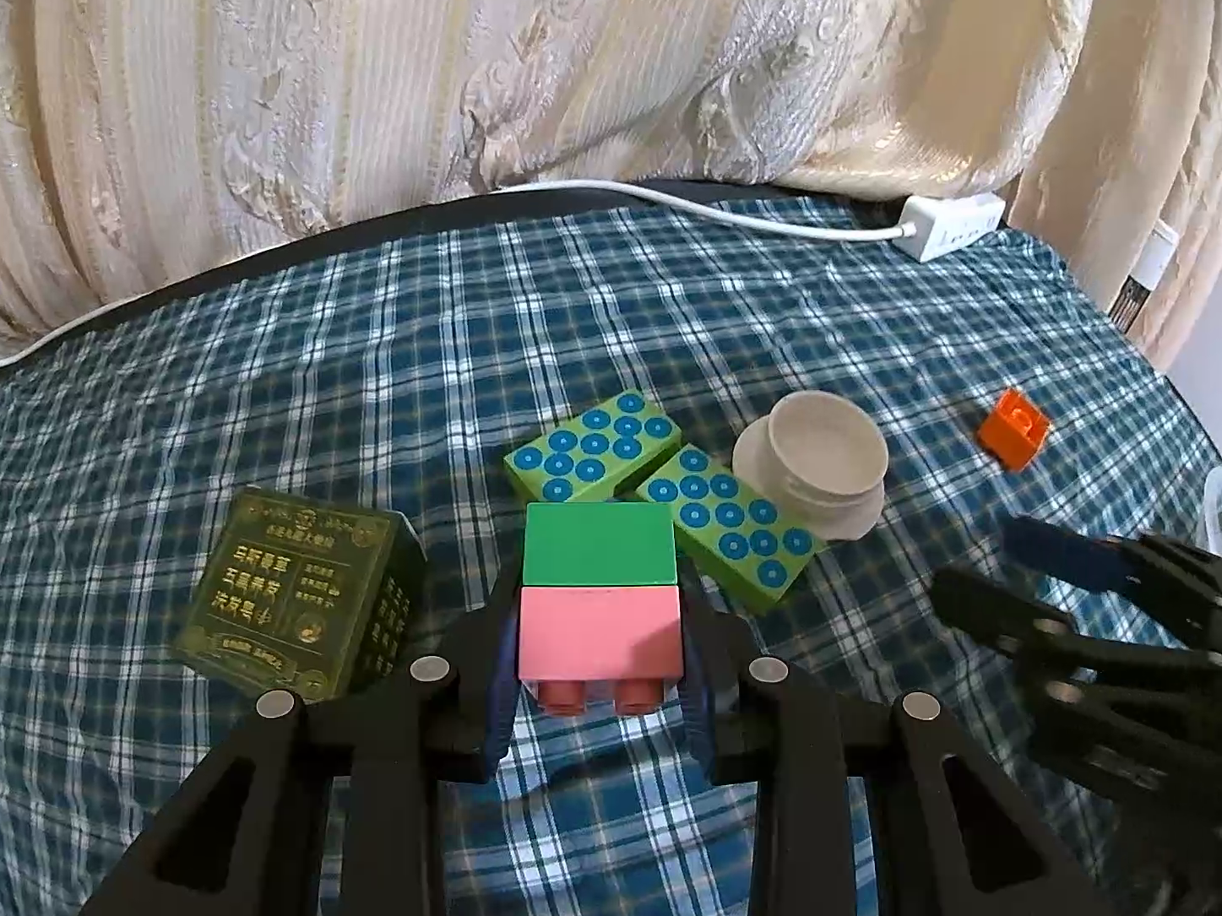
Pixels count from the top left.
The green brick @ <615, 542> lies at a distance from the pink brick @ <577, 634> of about 21mm.
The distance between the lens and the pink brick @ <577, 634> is 95mm.
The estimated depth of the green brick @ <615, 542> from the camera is 106mm.
